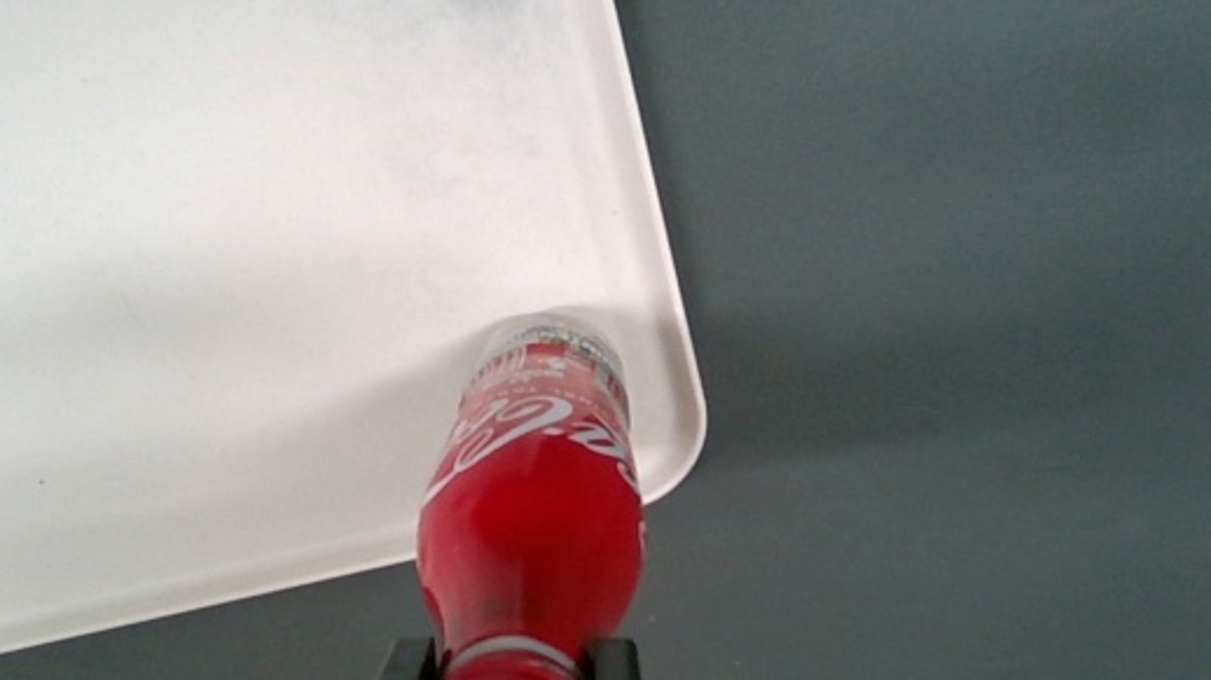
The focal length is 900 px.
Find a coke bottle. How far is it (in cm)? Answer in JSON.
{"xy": [531, 519], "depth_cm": 18.4}
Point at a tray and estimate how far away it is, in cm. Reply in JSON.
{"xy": [153, 218], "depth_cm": 29.3}
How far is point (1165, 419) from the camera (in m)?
0.327
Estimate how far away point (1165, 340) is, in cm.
31.6
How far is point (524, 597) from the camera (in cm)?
16.8
